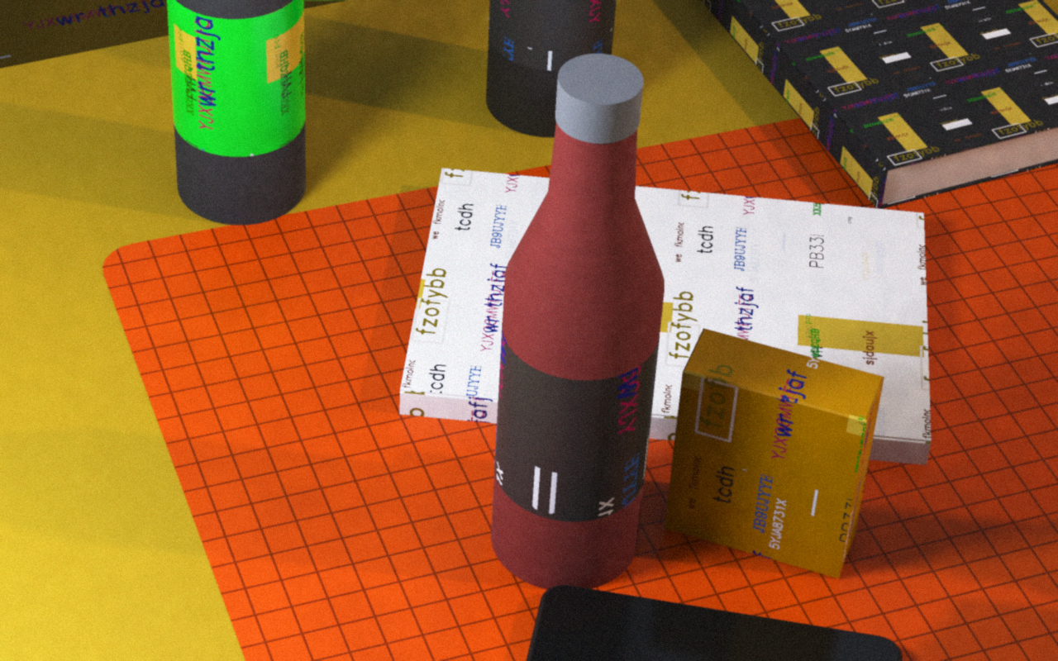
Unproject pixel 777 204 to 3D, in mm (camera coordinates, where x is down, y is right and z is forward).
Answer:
(-58, 115, 1226)

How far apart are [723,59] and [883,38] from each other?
0.081 metres

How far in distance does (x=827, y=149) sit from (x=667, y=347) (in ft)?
0.600

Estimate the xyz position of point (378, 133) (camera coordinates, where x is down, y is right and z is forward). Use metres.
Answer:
(-0.095, -0.073, 1.275)

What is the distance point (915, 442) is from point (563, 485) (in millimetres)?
177

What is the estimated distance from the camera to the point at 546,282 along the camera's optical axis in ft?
3.157

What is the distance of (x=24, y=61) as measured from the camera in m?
2.533

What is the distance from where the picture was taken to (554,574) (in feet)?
3.447

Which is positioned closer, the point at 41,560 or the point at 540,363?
the point at 540,363

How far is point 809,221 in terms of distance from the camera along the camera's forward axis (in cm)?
121.8

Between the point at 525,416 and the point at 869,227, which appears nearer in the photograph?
the point at 525,416

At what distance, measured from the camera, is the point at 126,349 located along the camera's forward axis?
3.778 feet

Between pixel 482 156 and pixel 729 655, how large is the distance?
13.15 inches

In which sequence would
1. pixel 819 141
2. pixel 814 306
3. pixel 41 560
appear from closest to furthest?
pixel 41 560
pixel 814 306
pixel 819 141

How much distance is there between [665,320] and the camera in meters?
1.161

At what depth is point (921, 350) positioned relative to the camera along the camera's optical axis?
115.4 centimetres

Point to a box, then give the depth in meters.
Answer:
(771, 451), 1.037 meters

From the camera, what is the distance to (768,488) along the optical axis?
1.050 metres
